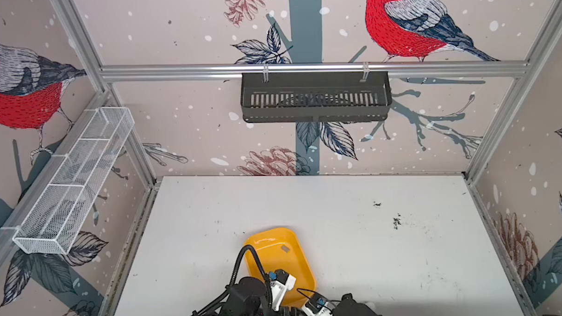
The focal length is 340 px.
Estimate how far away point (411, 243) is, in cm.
106.7
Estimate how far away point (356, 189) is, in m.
1.22
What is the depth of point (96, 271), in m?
0.96
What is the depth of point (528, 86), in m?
0.96
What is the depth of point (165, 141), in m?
1.17
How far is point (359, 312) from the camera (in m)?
0.61
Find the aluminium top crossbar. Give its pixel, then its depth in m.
(92, 71), 0.926 m
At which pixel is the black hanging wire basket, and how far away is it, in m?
(314, 97), 1.058 m
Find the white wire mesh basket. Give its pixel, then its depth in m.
(53, 217), 0.726 m
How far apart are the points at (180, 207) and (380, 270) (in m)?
0.69
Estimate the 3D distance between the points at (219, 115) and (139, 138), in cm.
29.7
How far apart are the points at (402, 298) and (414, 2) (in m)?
0.77
